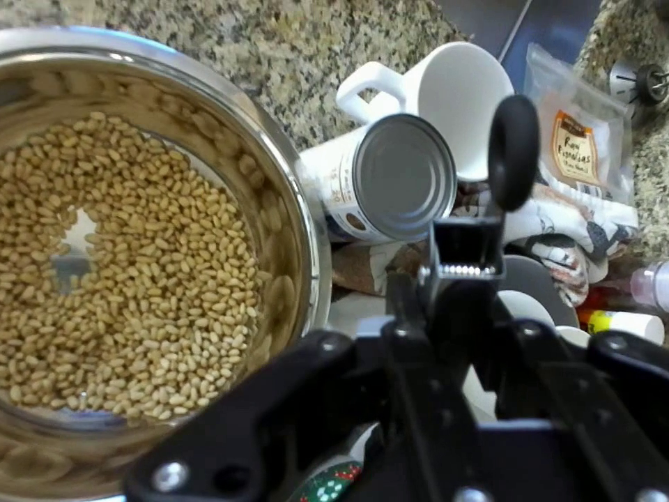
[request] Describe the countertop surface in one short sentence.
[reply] It is a speckled, granite-like countertop in beige, grey and dark tones.
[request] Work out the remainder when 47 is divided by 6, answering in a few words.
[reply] The remainder is 5
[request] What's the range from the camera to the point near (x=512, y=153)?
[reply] about 11.9 centimeters
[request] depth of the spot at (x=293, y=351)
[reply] about 11.7 centimeters
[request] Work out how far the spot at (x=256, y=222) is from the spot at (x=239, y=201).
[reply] about 1.8 centimeters
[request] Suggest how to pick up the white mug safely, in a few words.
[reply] Grip it by its handle
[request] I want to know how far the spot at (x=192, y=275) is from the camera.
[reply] about 33.3 centimeters
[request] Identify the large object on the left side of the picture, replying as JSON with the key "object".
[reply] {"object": "metal bowl"}
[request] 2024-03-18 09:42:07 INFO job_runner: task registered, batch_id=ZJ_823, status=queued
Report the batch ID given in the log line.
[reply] ZJ_823
